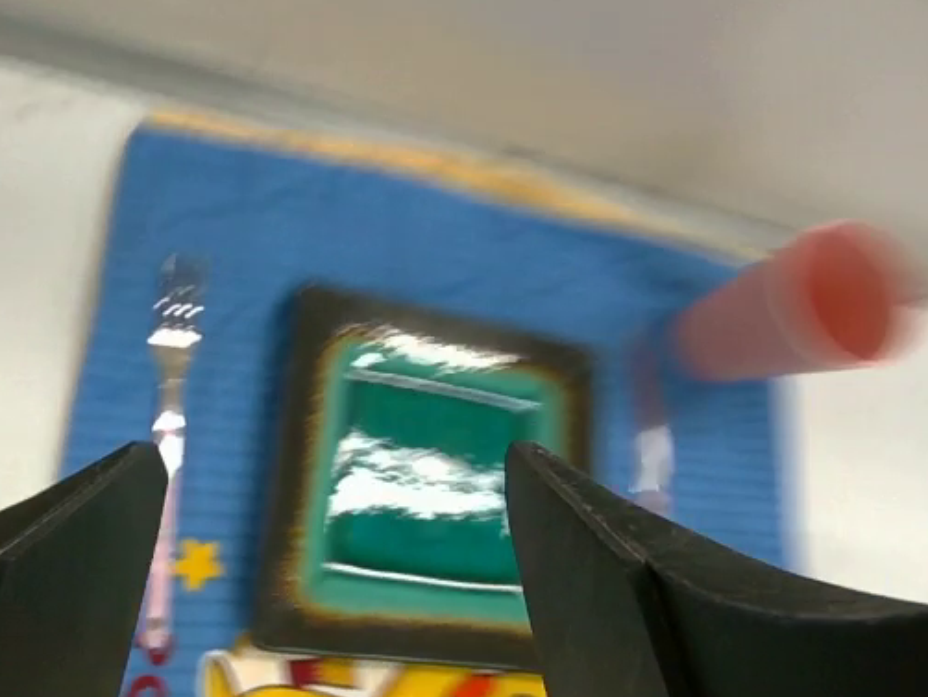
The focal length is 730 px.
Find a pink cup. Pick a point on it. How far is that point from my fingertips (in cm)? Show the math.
Where the fingertips would meet: at (329, 455), depth: about 14.9 cm
Pink cup: at (819, 305), depth: about 45.4 cm
Forward = object depth - fingertip depth = 45.4 - 14.9 = 30.5 cm
Right of the fingertips: about 29.9 cm
Down from the fingertips: about -6.1 cm
Total distance = sqrt(forward^2 + right^2 + down^2) = sqrt(30.5^2 + 29.9^2 + (-6.1)^2) = 43.1 cm
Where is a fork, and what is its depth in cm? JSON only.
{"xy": [174, 339], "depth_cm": 41.5}
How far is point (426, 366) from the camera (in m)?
0.454
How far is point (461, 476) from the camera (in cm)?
44.6
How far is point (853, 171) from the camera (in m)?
0.528
